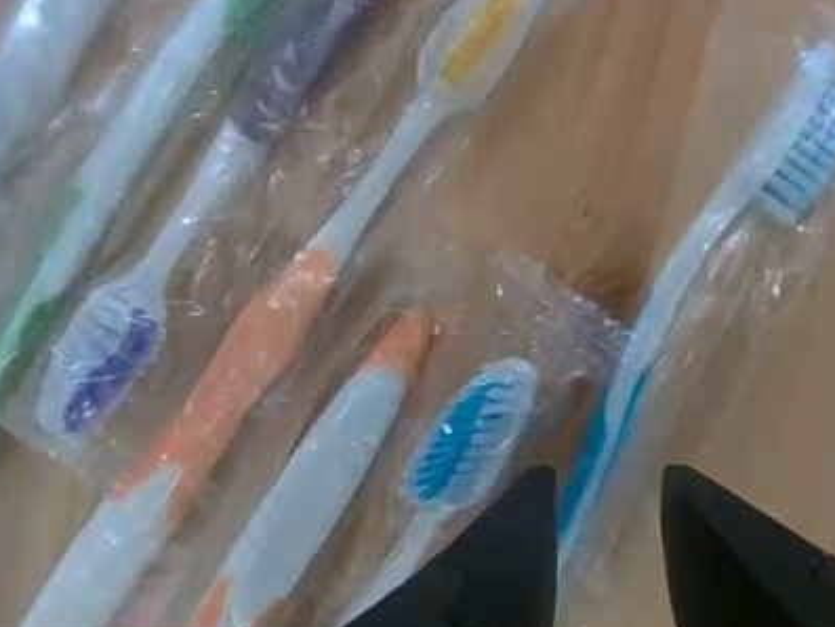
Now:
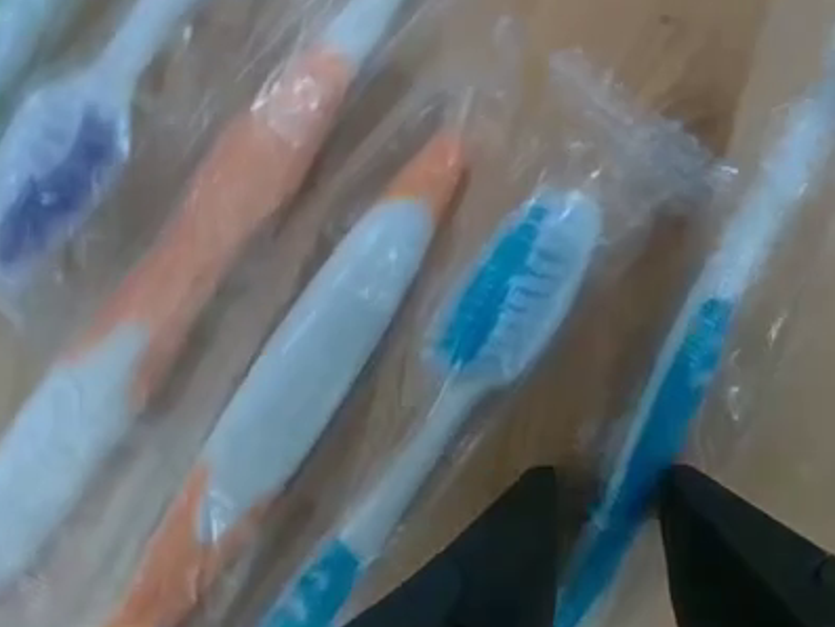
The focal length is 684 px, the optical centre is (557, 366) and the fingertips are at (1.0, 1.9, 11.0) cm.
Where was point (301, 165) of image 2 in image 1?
[299, 341]
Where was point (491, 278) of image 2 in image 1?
[450, 433]
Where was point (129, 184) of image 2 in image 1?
[166, 364]
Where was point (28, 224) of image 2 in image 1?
[89, 400]
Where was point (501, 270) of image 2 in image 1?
[458, 427]
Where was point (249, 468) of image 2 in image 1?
[262, 579]
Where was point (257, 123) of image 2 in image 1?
[264, 312]
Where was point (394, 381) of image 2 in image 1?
[377, 508]
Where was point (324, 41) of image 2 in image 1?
[315, 249]
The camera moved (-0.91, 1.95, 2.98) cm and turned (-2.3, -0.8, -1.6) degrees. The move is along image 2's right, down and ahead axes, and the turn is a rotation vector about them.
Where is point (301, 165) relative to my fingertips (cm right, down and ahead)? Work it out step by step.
Match in image 1: (299, 341)
Lens distortion: small
Without the rotation = (299, 341) rotated by (2.3, 0.8, 1.6) degrees = (310, 307)
Disparity in y = 307 − 165 = 142 px
Pixels from centre = 307 − 366 = -59 px
Depth = (focal length × move down − pixels from centre × move ahead) ÷ disparity = (684 × 1.95 − (-59) × 2.98) ÷ 142 = (1333.8 − (-175.82)) ÷ 142 = 1509.62 ÷ 142 = 10.6 cm
Right of the camera = (x − centre x) × depth ÷ focal length = (301 − 557) × 10.6 ÷ 684 = -4.0 cm
Down from the camera = (y − centre y) × depth ÷ focal length = (165 − 366) × 10.6 ÷ 684 = -3.1 cm
Offset = (right, down, depth) − fingertips = (-4.0, -3.1, 10.6) − (1.0, 1.9, 11.0) = (-5.0, -5.0, -0.4) cm
If I closed now, would that point be between the fingertips? no
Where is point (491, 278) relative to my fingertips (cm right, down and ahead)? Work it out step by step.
Match in image 1: (450, 433)
Lens distortion: small
Without the rotation = (450, 433) rotated by (2.3, 0.8, 1.6) degrees = (459, 402)
Disparity in y = 402 − 278 = 124 px
Pixels from centre = 402 − 366 = 36 px
Depth = (focal length × move down − pixels from centre × move ahead) ÷ disparity = (684 × 1.95 − 36 × 2.98) ÷ 124 = (1333.8 − 107.28) ÷ 124 = 1226.52 ÷ 124 = 9.9 cm
Right of the camera = (x − centre x) × depth ÷ focal length = (491 − 557) × 9.9 ÷ 684 = -1.0 cm
Down from the camera = (y − centre y) × depth ÷ focal length = (278 − 366) × 9.9 ÷ 684 = -1.3 cm
Offset = (right, down, depth) − fingertips = (-1.0, -1.3, 9.9) − (1.0, 1.9, 11.0) = (-2.0, -3.2, -1.1) cm
If I closed now, would that point be between the fingertips? no
